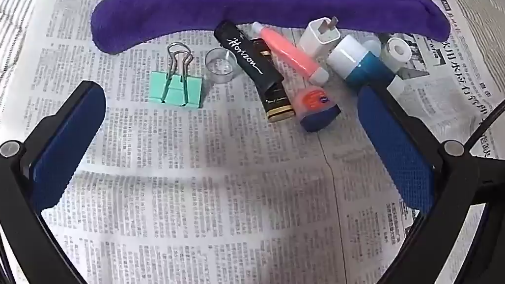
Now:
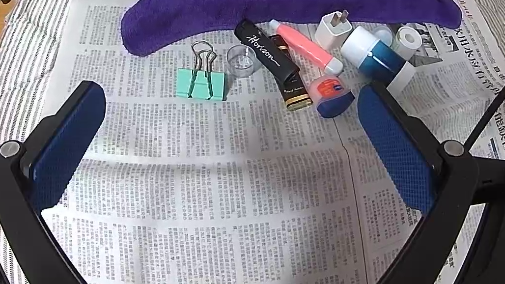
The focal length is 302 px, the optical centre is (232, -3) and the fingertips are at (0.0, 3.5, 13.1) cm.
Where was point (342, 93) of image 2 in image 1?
[327, 106]
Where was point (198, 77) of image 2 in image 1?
[173, 81]
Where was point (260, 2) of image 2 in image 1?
[244, 2]
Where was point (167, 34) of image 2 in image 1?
[141, 31]
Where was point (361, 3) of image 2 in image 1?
[350, 10]
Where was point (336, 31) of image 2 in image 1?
[324, 39]
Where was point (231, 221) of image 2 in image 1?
[206, 240]
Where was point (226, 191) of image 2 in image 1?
[201, 209]
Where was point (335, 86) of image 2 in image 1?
[321, 98]
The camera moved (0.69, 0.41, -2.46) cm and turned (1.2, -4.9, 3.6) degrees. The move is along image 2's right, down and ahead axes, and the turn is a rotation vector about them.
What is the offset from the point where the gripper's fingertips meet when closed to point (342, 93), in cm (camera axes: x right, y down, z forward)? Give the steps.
Same point in image 1: (327, 106)
Lens distortion: large, but it mostly cancels out here
Corrected for the turn = (327, 106) rotated by (-1.2, 4.9, -3.6) degrees = (364, 110)
Shift in x = 364 - 342 = 22 px
Pixels from centre = 364 - 232 = 132 px
Depth = (focal length * move right - pixels from centre * move ahead) / shift = (302 * 0.69 - 132 * (-2.46)) / 22 = (208.38 - (-324.72)) / 22 = 533.1 / 22 = 24.2 cm
Right of the camera: about 9.6 cm
Down from the camera: about 8.3 cm
Offset = (right, down, depth) - fingertips = (9.6, 8.3, 24.2) - (0.0, 3.5, 13.1) = (9.6, 4.8, 11.1) cm
Between the fingers? no
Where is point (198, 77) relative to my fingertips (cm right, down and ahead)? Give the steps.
Same point in image 1: (173, 81)
Lens distortion: too large to triangulate
Estimated depth: about 25.7 cm
Right of the camera: about -2.9 cm
Down from the camera: about 7.0 cm
Offset = (right, down, depth) - fingertips = (-2.9, 7.0, 25.7) - (0.0, 3.5, 13.1) = (-2.9, 3.5, 12.6) cm
Between the fingers? no
